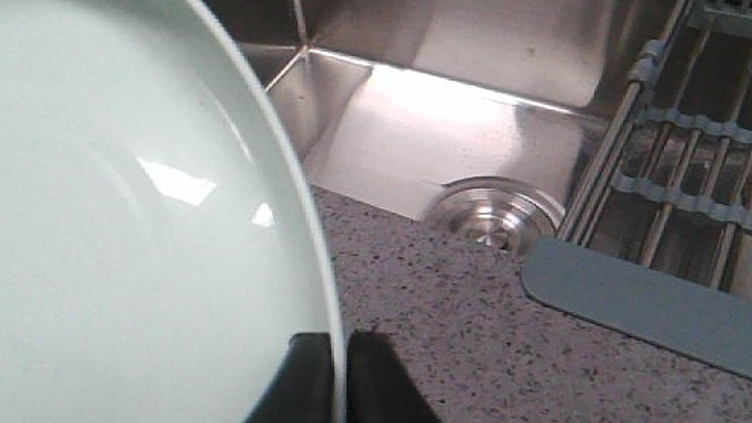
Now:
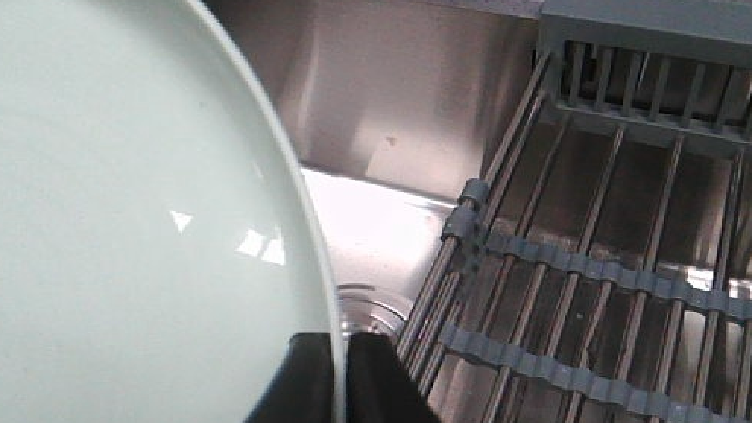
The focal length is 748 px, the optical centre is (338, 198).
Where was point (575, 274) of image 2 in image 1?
[726, 138]
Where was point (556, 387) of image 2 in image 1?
[713, 219]
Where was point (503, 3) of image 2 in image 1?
out of view
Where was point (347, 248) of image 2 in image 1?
[483, 149]
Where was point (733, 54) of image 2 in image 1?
out of view
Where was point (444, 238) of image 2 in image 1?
[627, 83]
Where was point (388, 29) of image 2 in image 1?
out of view
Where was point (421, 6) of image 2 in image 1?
out of view
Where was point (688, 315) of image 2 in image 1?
out of view
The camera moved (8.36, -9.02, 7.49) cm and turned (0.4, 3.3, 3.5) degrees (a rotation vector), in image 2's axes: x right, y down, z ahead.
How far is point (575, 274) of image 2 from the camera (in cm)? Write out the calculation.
Same point in image 1: (726, 138)
Lens distortion: small
Without the rotation = (726, 138) rotated by (-0.4, -3.3, -3.5) degrees = (669, 123)
Shift in y = 123 - 274 = -151 px
Pixels from centre = 123 - 198 = -75 px
Depth = (focal length * move down - pixels from centre * move ahead) / shift = (748 * (-9.02) - (-75) * 7.49) / (-151) = (-6746.96 - (-561.75)) / (-151) = -6185.21 / (-151) = 41.0 cm
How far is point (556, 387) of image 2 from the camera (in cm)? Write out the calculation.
Same point in image 1: (713, 219)
Lens distortion: small
Without the rotation = (713, 219) rotated by (-0.4, -3.3, -3.5) degrees = (661, 203)
Shift in y = 203 - 387 = -184 px
Pixels from centre = 203 - 198 = 5 px
Depth = (focal length * move down - pixels from centre * move ahead) / shift = (748 * (-9.02) - 5 * 7.49) / (-184) = (-6746.96 - 37.45) / (-184) = -6784.41 / (-184) = 36.9 cm
